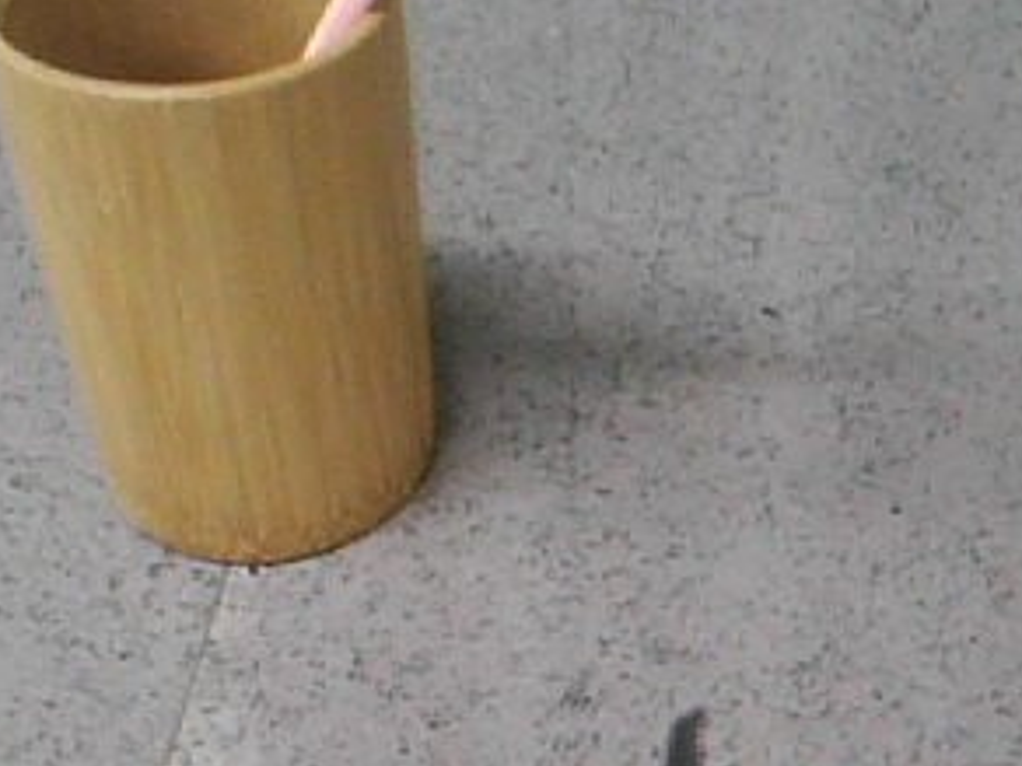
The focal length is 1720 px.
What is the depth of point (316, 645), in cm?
38.4
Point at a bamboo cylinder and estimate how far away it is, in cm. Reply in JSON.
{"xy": [222, 194], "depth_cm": 32.2}
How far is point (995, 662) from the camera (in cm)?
38.2
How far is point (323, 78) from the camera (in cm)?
31.6
